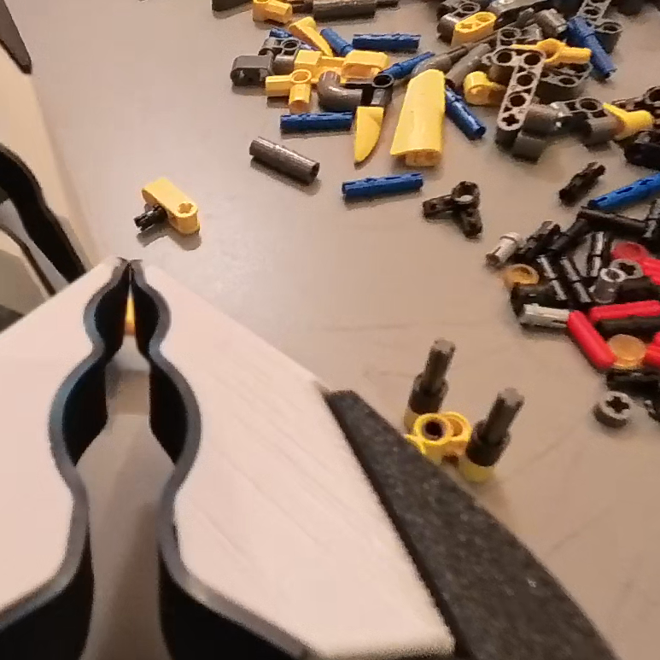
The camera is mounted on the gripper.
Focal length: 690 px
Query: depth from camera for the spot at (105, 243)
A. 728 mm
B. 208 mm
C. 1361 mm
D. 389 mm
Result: B
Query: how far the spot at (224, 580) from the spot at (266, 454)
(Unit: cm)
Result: 2.0 cm
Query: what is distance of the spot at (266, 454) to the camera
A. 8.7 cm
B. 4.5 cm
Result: A
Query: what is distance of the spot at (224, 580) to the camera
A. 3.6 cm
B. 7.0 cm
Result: B
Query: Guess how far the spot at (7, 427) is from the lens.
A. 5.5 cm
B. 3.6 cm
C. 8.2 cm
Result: C
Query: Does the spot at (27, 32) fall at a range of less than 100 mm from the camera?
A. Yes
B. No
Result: B
